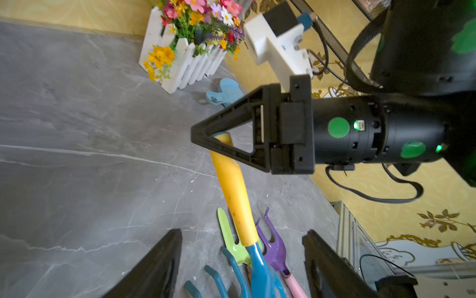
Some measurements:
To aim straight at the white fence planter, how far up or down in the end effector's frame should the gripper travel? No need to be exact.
Target offset 6cm up.
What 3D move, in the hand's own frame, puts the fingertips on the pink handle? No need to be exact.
Travel 9cm right, 25cm down and 10cm forward.
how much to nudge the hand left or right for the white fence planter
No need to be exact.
From here, 11cm left.
